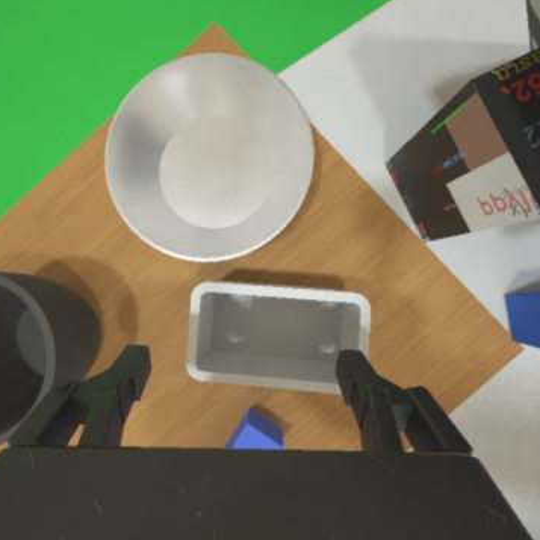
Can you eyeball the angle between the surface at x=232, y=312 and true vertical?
90 degrees.

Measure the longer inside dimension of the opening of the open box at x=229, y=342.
8.9cm.

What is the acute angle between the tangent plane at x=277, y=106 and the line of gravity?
38 degrees.

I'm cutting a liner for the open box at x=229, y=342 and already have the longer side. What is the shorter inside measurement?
4.5cm.

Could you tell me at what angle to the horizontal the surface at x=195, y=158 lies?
0 degrees.

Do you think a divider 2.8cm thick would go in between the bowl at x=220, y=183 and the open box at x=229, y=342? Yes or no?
No.

